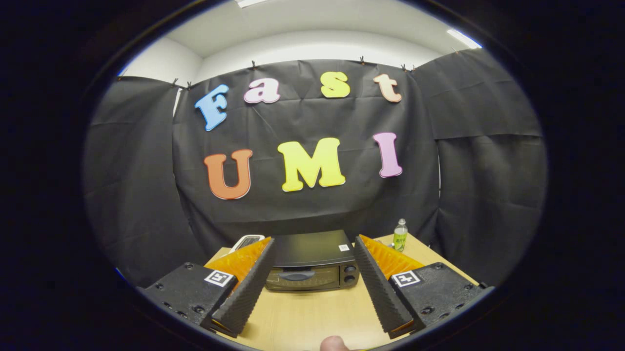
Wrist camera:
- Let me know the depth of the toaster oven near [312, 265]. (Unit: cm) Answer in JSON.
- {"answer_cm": 39.2}
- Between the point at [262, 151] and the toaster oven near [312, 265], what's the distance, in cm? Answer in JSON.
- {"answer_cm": 71.2}
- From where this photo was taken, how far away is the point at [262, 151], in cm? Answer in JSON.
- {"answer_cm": 84.6}
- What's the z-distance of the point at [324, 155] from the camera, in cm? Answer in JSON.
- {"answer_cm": 88.7}
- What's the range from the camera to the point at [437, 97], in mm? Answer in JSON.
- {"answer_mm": 783}
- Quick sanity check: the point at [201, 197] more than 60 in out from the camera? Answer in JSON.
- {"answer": false}
